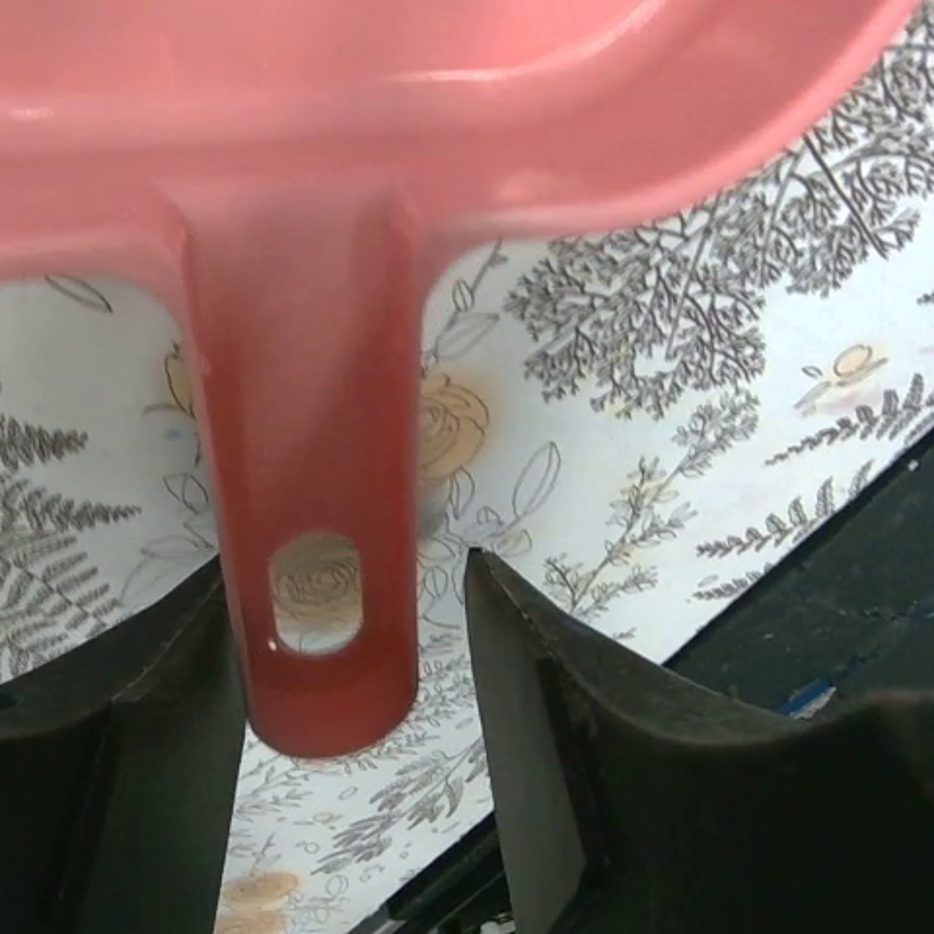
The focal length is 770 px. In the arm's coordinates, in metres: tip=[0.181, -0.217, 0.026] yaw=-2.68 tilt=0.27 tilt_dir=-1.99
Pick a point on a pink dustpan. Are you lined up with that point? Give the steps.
Pink dustpan: pixel (279, 164)
Going straight down, the gripper lands at: (362, 566)
Error right in the picture ≈ -0.011 m
Error up in the picture ≈ 0.078 m
Picture right, in the arm's axes = (cos(yaw), sin(yaw)) = (cos(-2.68), sin(-2.68)) = (-0.895, -0.445)
Picture up, in the arm's axes = (-sin(yaw), cos(yaw)) = (0.445, -0.895)
Move = error right × picture right + error up × picture up = -0.011 × (-0.895, -0.445) + 0.078 × (0.445, -0.895) = (0.045, -0.065) m
Goal = tip + move = (0.181, -0.217) + (0.045, -0.065) = (0.226, -0.282) m
Distance to move = √(0.045² + (-0.065)²) = 0.079 m
Lined up (within 0.02 m)? 0.079 ≥ 0.02, so no
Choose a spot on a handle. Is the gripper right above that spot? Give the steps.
Handle: pixel (300, 316)
Going straight down, the gripper lands at: (362, 566)
Error right in the picture ≈ -0.011 m
Error up in the picture ≈ 0.061 m
Picture right, in the arm's axes = (cos(yaw), sin(yaw)) = (cos(-2.68), sin(-2.68)) = (-0.895, -0.445)
Picture up, in the arm's axes = (-sin(yaw), cos(yaw)) = (0.445, -0.895)
Move = error right × picture right + error up × picture up = -0.011 × (-0.895, -0.445) + 0.061 × (0.445, -0.895) = (0.037, -0.050) m
Goal = tip + move = (0.181, -0.217) + (0.037, -0.050) = (0.218, -0.267) m
Distance to move = √(0.037² + (-0.050)²) = 0.062 m
Lined up (within 0.02 m)? 0.062 ≥ 0.02, so no
